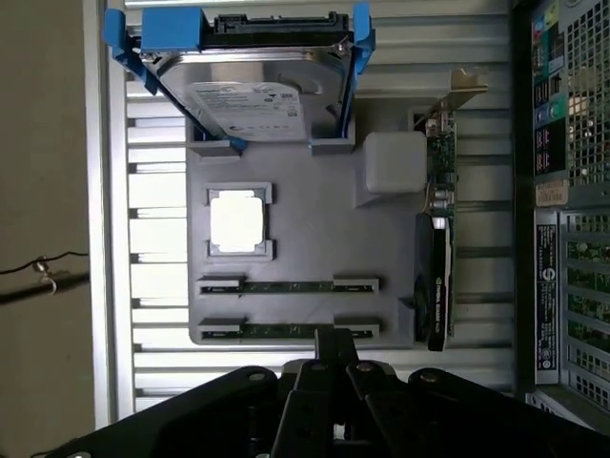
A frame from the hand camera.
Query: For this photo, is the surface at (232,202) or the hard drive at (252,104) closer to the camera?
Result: The hard drive at (252,104).
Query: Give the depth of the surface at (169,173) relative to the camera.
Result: Around 32.8 centimetres.
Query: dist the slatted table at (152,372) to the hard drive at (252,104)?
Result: Around 25.0 centimetres.
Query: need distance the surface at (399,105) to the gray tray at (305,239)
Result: Around 13.9 centimetres.
